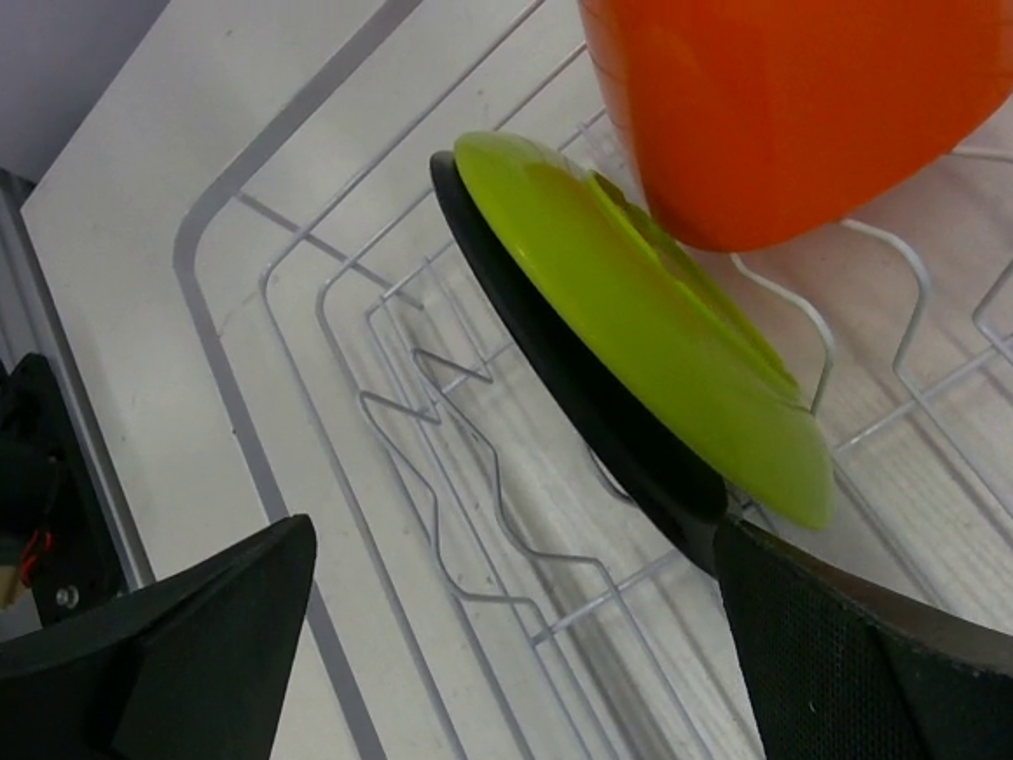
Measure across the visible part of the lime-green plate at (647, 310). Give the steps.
True span ≈ 12.7 cm
Edges: (476, 133), (832, 502)
Apparent span = √((832 − 476)² + (502 − 133)²) = 513 px
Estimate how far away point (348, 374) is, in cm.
34.6
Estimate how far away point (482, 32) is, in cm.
34.4
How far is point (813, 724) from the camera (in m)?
0.100
